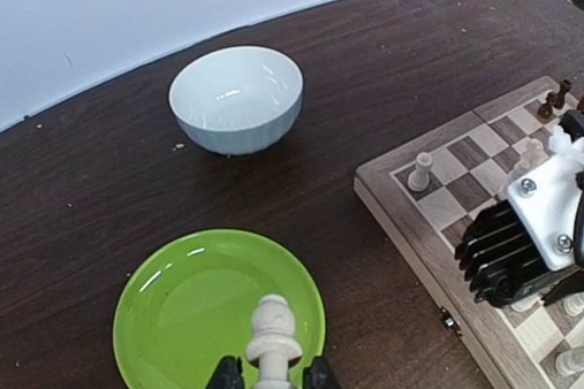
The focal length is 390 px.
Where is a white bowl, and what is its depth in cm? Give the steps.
Pixel: (237, 98)
Edges: (169, 100), (301, 100)
Size in pixels = 301 - 169 = 132 px
Actual size: about 11.6 cm
Depth = focal length * actual size / size in pixels = 390 * 11.6 / 132 = 34.3 cm
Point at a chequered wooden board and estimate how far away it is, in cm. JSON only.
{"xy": [472, 162], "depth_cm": 30.2}
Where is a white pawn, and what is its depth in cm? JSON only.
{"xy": [418, 180], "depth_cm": 28.5}
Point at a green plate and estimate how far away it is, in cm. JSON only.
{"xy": [188, 300], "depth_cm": 27.3}
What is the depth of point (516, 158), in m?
0.30
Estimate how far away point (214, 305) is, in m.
0.27
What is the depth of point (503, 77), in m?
0.41
